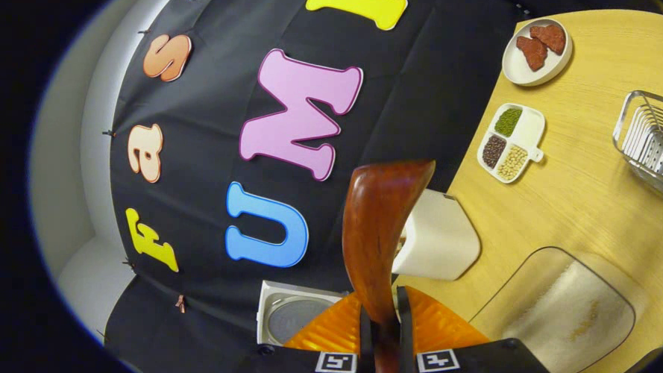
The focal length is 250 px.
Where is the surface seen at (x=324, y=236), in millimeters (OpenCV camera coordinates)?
(-26, 186, 773)

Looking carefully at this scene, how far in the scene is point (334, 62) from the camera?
56.6cm

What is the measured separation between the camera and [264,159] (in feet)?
2.28

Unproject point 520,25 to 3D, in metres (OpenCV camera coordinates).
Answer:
(0.438, -0.467, 0.315)

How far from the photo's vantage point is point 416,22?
1.602 feet

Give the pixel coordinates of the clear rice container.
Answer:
[564,313]

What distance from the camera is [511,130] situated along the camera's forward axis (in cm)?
35.3

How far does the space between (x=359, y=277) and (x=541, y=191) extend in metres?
0.36

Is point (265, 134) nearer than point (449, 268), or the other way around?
point (449, 268)

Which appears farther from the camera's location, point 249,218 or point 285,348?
point 249,218

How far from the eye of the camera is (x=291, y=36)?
547 mm

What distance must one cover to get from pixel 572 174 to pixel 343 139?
0.55 meters

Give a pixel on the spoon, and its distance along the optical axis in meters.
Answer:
[382,228], 0.083 meters

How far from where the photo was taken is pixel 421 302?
0.355 ft

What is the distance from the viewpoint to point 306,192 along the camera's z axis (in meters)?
0.72

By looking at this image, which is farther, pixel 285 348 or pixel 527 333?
pixel 527 333

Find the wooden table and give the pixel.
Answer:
[598,205]

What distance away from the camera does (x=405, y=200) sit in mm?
81

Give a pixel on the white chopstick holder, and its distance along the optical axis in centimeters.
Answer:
[438, 239], 35.7 centimeters

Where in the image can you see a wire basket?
(662,146)

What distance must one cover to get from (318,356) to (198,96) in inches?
32.17

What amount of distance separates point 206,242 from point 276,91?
66.6 cm
